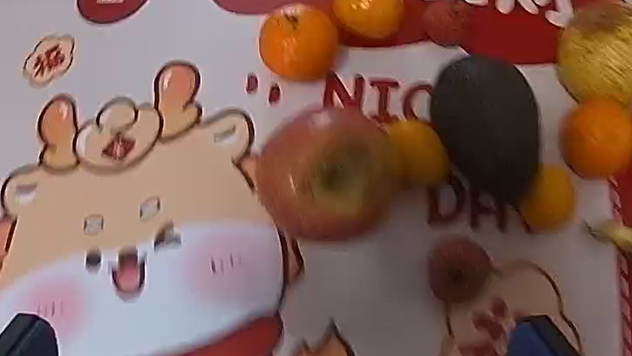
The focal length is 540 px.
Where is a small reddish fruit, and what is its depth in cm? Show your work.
Pixel: (458, 270)
Opposite edges: (431, 291), (483, 249)
Span in pixels = sqrt((483 - 431)^2 + (291 - 249)^2) = 67 px
Physical span ≈ 3.1 cm
Distance = focal length * physical span / span in pixels = 540 * 3.1 / 67 = 25.0 cm
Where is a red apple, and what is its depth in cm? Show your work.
Pixel: (328, 175)
Opposite edges: (271, 216), (388, 134)
Span in pixels = sqrt((388 - 271)^2 + (216 - 134)^2) = 143 px
Physical span ≈ 6.3 cm
Distance = focal length * physical span / span in pixels = 540 * 6.3 / 143 = 23.8 cm
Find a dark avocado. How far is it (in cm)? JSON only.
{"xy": [488, 128], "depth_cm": 24.2}
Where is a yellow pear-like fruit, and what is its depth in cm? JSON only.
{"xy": [607, 51], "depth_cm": 25.5}
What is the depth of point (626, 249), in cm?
25.2
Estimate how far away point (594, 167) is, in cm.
25.6
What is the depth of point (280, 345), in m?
0.25
